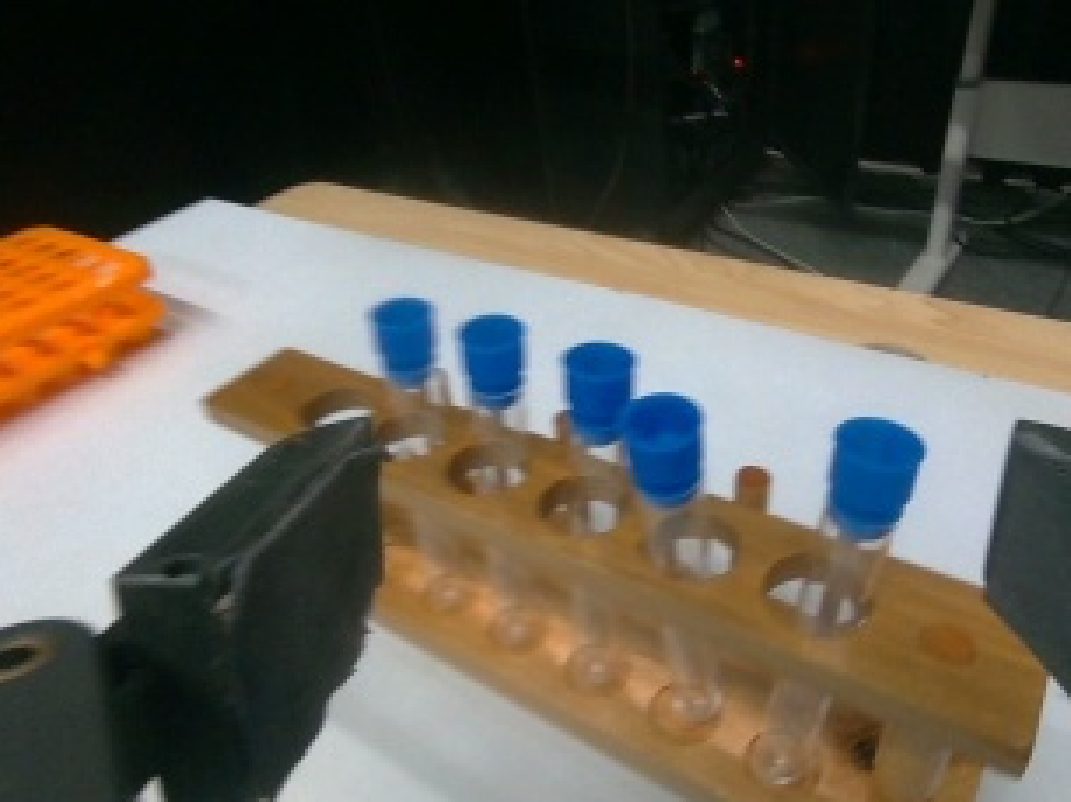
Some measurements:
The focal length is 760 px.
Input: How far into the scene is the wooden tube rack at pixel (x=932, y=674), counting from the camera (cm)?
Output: about 14.5 cm
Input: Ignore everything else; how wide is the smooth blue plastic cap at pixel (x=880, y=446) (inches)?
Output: about 0.5 in
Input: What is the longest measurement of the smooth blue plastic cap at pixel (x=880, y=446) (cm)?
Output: about 2.2 cm
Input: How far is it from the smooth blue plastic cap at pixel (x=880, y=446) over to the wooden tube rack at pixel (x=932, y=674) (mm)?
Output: about 45 mm
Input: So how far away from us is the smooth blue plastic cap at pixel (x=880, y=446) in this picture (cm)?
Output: about 14.2 cm
